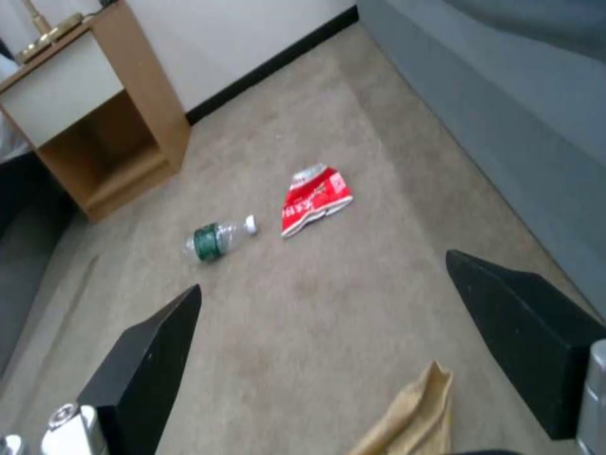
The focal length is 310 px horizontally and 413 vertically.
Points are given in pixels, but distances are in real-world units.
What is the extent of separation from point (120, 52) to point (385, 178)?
922 mm

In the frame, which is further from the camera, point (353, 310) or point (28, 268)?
point (28, 268)

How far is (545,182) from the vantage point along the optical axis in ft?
1.17

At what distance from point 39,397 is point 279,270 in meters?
0.63

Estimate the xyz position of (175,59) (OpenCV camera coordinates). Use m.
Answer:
(-0.524, -0.511, 1.274)

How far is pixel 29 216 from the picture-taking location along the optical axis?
117.8 cm

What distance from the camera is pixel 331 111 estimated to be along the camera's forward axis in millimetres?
931

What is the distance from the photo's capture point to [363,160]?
28.69 inches

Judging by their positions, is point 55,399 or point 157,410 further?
point 55,399

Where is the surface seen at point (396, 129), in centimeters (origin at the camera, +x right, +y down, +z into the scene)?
(22.6, -17.0, 74.5)

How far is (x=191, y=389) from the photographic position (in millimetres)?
555

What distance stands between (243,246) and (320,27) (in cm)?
87.9

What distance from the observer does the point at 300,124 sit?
3.182ft

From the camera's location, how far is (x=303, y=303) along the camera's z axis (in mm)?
561

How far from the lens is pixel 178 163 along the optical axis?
1.18m

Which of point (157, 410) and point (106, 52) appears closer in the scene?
point (157, 410)

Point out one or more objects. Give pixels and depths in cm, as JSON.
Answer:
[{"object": "crumpled brown paper bag", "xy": [414, 413], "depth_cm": 34.4}, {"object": "red-white packet", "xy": [314, 200], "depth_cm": 68.7}, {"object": "green label", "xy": [218, 238], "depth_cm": 71.6}]

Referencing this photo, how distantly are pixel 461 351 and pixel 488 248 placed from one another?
0.14 meters
